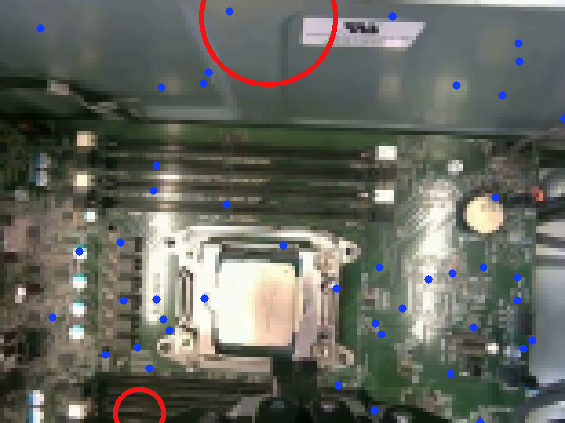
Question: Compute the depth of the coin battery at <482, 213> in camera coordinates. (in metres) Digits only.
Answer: 0.212

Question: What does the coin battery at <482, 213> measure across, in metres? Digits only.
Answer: 0.024

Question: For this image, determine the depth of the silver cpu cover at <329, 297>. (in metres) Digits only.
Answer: 0.213

